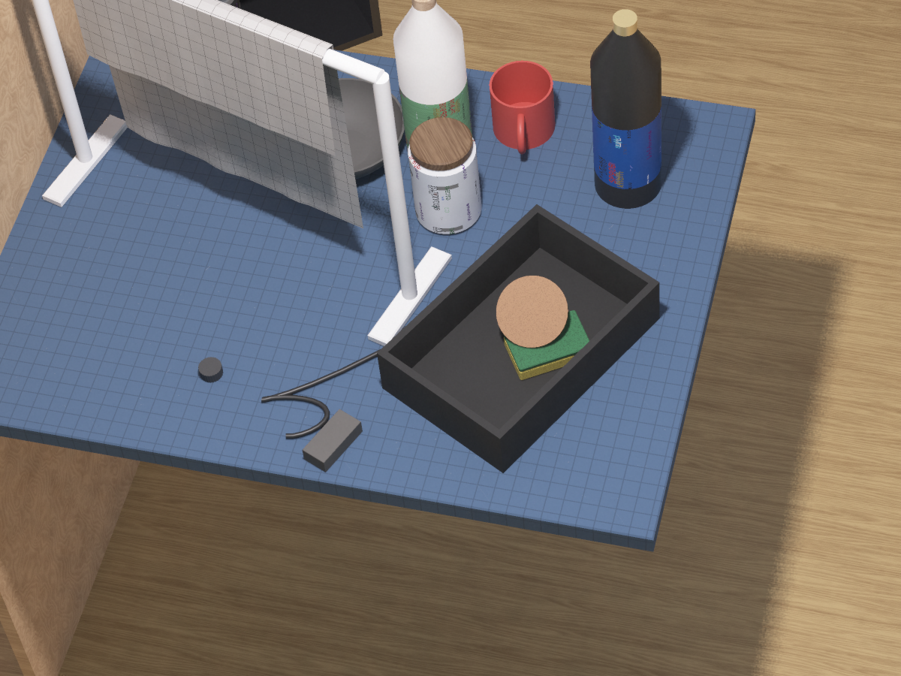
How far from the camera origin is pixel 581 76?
4.41 meters

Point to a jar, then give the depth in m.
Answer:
(444, 176), 3.153 m

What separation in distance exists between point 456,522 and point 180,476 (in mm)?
451

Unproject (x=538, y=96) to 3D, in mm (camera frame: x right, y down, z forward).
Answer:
(118, -324, 3356)

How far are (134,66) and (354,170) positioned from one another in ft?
1.21

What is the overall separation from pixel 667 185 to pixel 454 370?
40.0cm

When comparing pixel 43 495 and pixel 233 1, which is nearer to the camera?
pixel 43 495

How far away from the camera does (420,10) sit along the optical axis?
10.122ft

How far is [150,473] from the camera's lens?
3.98m

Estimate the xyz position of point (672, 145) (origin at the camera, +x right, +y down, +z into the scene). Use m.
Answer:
(0.294, -0.255, 3.316)

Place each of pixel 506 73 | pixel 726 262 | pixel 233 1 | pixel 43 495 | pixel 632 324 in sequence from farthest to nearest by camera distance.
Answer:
pixel 233 1, pixel 726 262, pixel 43 495, pixel 506 73, pixel 632 324

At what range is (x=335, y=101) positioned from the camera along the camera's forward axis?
2.97 meters

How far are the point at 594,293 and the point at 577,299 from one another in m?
0.02

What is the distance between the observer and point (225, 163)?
3.21m

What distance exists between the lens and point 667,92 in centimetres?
437.7

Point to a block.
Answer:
[332, 440]

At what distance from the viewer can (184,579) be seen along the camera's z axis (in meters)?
3.86

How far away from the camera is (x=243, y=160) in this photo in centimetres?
318.8

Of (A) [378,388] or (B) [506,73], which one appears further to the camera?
(B) [506,73]
